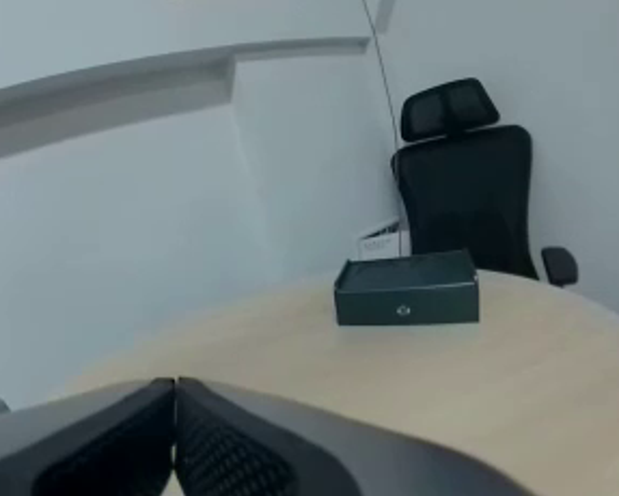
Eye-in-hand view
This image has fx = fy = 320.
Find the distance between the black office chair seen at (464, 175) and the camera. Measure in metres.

1.213 m.

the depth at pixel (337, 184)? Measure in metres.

Roughly 1.291 m from the viewpoint.

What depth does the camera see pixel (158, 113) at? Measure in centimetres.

Pixel (158, 113) sits about 93.6 cm away.

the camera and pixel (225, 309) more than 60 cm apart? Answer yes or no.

Yes

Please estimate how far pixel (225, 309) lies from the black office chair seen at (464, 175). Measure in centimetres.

I'd say 96.3 cm.

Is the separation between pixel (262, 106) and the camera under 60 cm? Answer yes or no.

No

